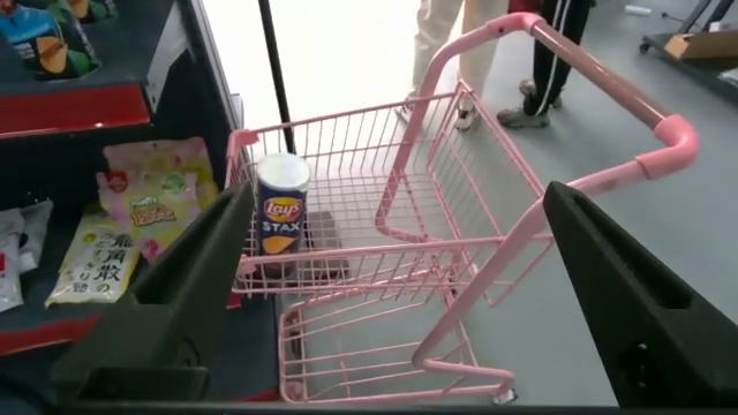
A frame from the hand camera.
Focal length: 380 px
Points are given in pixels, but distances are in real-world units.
**Tell me how far it is between pixel (293, 178) and pixel (685, 110). No need to be exact. Reply in plain English.**
The distance is about 2.7 m.

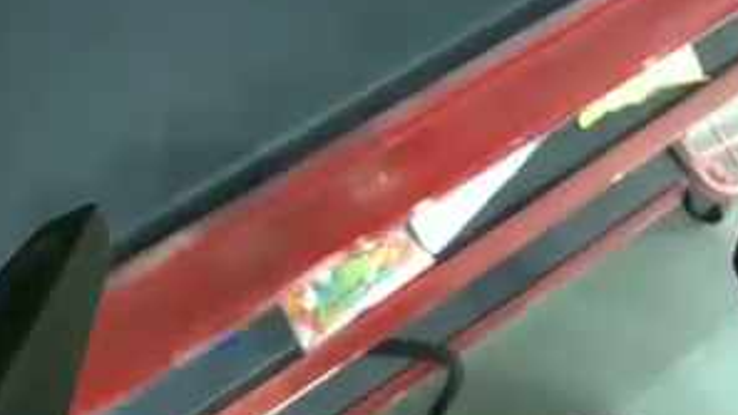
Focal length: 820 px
**Tell me how far it is between pixel (416, 55) and pixel (736, 344). No need to be exact. Reply in plain English.**
The distance is about 1.2 m.

